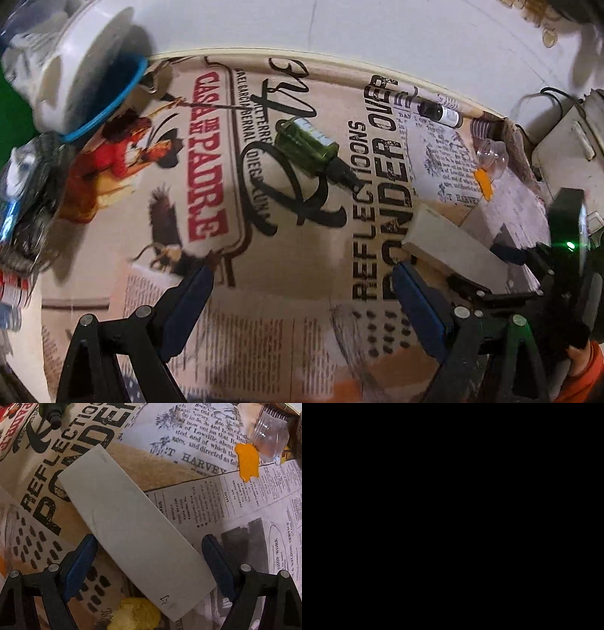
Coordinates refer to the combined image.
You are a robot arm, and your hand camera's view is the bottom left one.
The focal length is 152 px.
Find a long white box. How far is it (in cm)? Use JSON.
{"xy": [133, 531], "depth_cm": 9.8}
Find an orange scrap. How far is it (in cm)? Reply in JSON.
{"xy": [248, 462], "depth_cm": 13.3}
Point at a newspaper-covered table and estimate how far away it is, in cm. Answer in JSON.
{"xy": [276, 519], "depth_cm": 11.4}
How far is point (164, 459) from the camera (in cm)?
13.2
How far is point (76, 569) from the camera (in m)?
0.073
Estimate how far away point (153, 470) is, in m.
0.129
